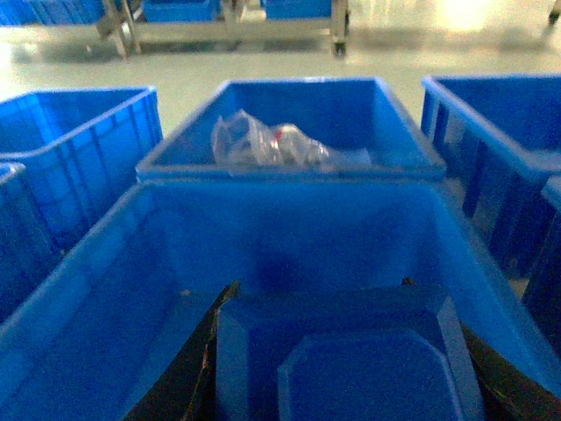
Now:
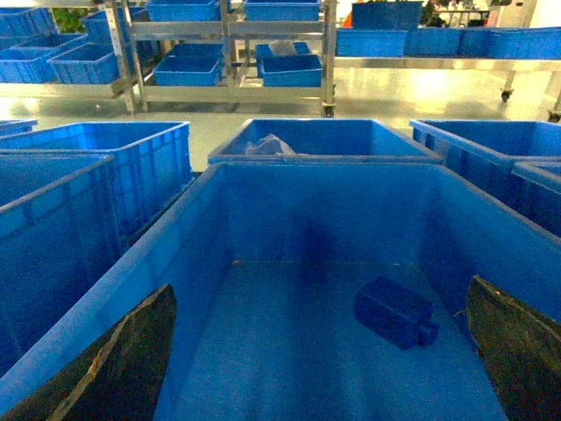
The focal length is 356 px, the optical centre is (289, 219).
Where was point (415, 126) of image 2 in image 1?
[428, 88]
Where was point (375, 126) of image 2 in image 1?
[377, 92]
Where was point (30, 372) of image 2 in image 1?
out of view
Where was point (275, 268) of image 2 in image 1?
hidden
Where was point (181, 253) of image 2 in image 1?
[38, 374]
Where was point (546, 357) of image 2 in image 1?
on the gripper
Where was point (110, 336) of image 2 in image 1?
on the gripper
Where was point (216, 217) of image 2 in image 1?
[135, 264]
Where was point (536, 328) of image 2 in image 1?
on the gripper
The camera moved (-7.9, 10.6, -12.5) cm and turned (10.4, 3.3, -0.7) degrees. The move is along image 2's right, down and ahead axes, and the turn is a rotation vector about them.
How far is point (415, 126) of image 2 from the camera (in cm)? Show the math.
In image 1: (428, 88)
Lens distortion: small
Corrected for the turn = (428, 88) rotated by (-10.4, -3.3, 0.7) degrees = (400, 161)
Parallax in y = 161 − 126 = 35 px
Pixels from centre = 161 − 219 = -58 px
Depth = (focal length × move down − pixels from centre × move ahead) / parallax = (356 × 10.6 − (-58) × (-12.5)) / 35 = (3773.6 − 725) / 35 = 3048.6 / 35 = 87.1 cm
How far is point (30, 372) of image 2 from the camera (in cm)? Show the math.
In image 1: out of view, so can't triangulate
Estimated depth ≈ 15.2 cm
